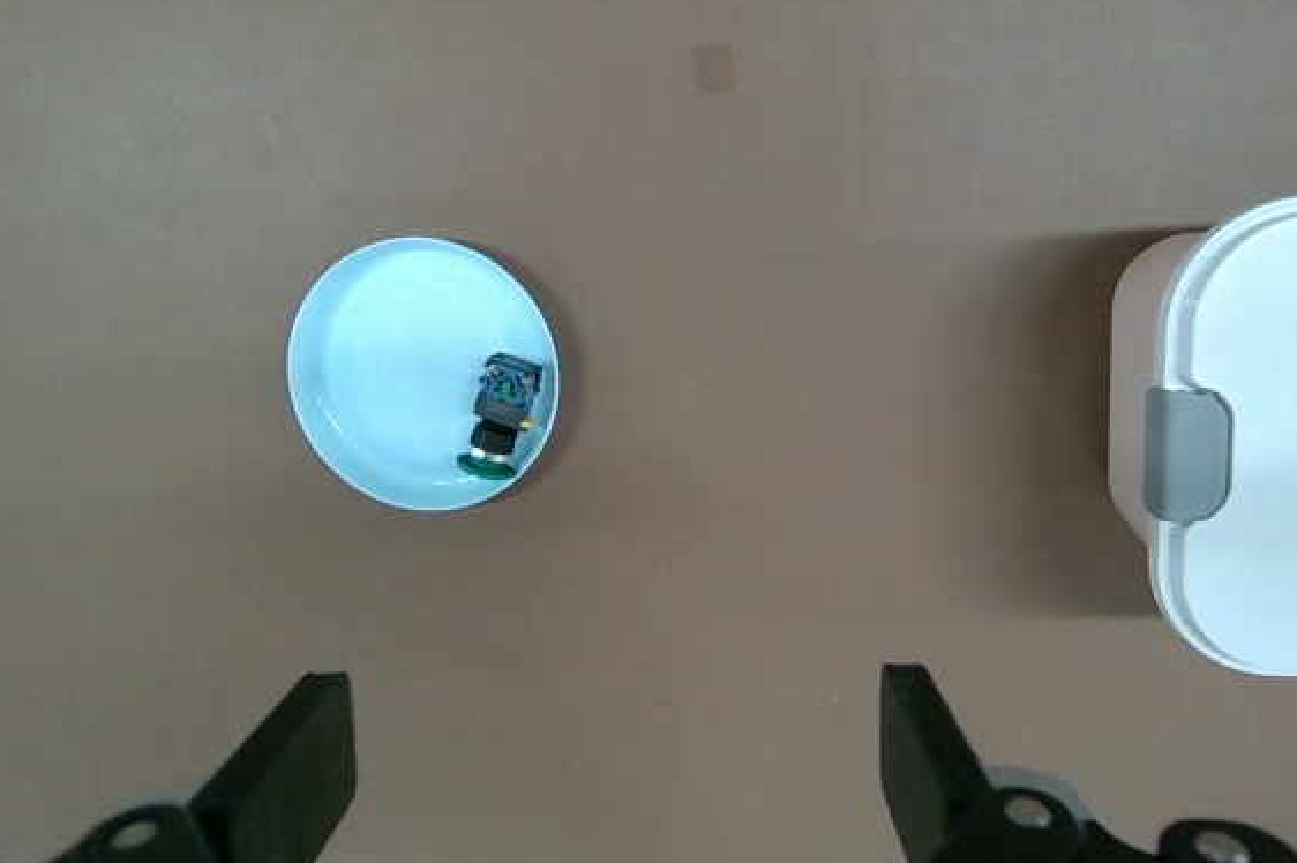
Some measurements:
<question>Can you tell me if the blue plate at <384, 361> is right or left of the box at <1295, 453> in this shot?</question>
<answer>Left</answer>
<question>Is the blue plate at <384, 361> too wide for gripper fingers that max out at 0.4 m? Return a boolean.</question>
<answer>False</answer>
